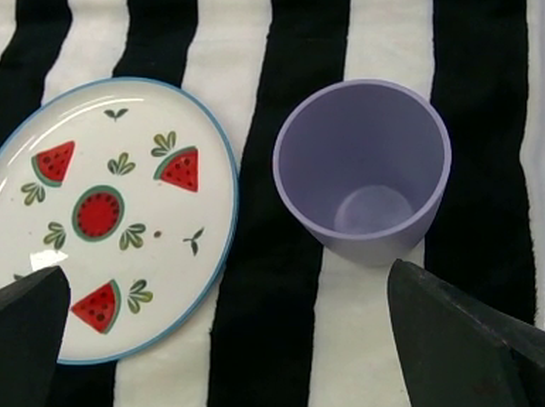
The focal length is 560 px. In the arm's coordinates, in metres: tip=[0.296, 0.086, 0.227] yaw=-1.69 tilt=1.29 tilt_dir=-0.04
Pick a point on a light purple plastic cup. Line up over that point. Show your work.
Light purple plastic cup: pixel (363, 167)
Where the gripper would land: (336, 366)
Offset right in the picture ≈ 0.027 m
Offset up in the picture ≈ 0.108 m
Picture right, in the arm's axes = (cos(yaw), sin(yaw)) = (cos(-1.69), sin(-1.69)) = (-0.119, -0.993)
Picture up, in the arm's axes = (-sin(yaw), cos(yaw)) = (0.993, -0.119)
Move = offset right · picture right + offset up · picture up = 0.027 · (-0.119, -0.993) + 0.108 · (0.993, -0.119) = (0.104, -0.040) m
Target = tip + move = (0.296, 0.086) + (0.104, -0.040) = (0.400, 0.046) m
Length of the move = √(0.104² + (-0.040)²) = 0.111 m
Lined up to begin with (within 0.02 m)? 0.111 ≥ 0.02, so no
